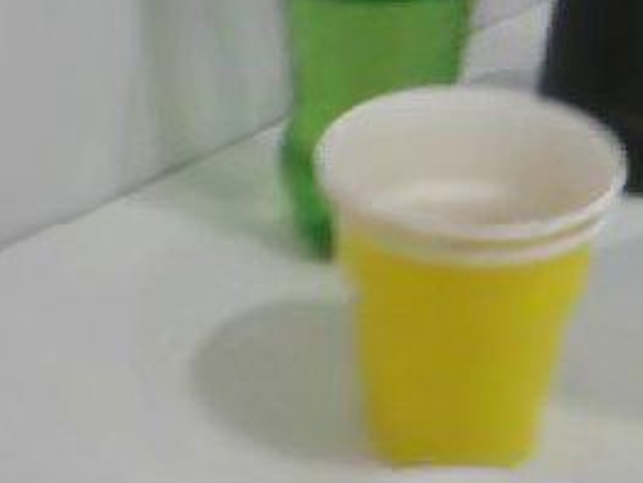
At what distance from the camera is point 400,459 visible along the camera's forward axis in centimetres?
31.8

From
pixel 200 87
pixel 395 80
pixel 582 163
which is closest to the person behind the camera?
pixel 582 163

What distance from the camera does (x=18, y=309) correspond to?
376 mm

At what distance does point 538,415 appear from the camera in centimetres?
32.2

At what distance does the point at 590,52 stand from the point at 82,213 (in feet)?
0.611

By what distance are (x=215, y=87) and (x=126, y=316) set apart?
4.43 inches

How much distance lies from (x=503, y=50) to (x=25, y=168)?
0.809 ft

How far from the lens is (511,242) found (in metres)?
0.265

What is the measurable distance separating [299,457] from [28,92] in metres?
0.153

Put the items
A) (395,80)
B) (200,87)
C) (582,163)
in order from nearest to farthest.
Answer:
(582,163) < (395,80) < (200,87)

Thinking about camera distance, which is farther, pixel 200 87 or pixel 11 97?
pixel 200 87

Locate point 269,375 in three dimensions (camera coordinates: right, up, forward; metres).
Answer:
(-0.015, -0.039, 0.351)

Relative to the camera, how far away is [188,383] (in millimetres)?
348

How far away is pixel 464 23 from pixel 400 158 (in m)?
0.069

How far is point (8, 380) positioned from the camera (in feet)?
1.139

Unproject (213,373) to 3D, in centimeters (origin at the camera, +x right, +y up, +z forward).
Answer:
(-3.2, -3.9, 35.1)

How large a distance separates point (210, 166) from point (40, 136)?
0.252 feet

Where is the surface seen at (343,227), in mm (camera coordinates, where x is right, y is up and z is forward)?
(5, 3, 286)

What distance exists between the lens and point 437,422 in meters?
0.305

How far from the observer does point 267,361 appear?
0.357 meters

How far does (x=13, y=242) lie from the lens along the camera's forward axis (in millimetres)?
409

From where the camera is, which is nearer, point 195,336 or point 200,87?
point 195,336

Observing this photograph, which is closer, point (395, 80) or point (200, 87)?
point (395, 80)
